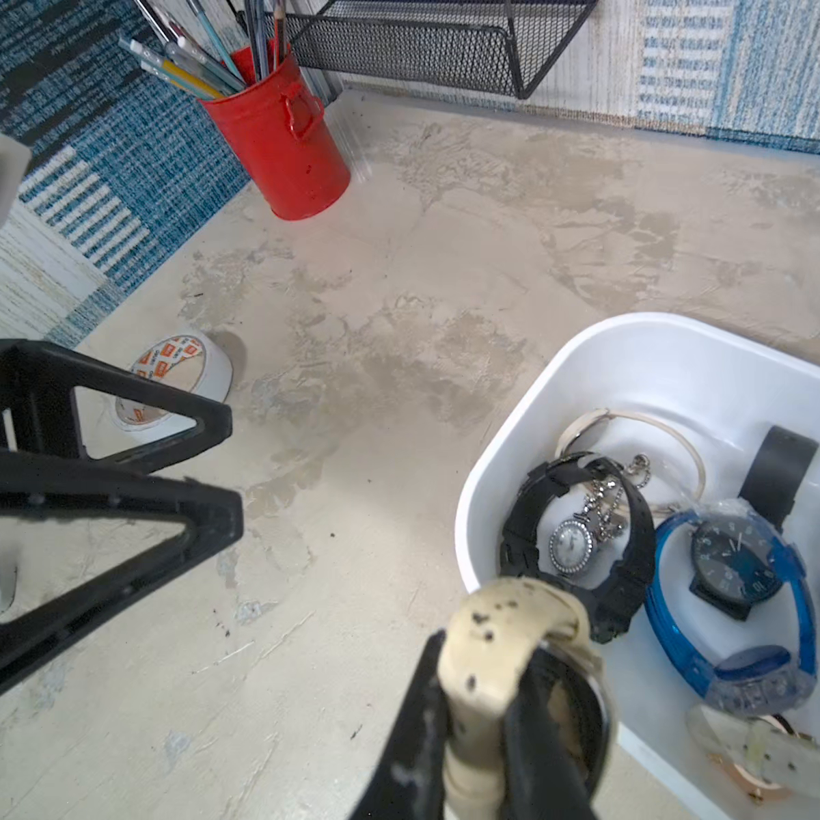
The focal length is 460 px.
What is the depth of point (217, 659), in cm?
27.3
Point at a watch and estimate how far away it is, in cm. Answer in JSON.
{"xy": [615, 599], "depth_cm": 19.6}
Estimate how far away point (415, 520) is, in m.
0.29
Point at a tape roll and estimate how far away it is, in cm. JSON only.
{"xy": [187, 363], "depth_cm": 39.7}
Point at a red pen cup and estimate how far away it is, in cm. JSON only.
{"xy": [269, 121], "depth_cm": 40.5}
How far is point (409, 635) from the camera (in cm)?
25.5
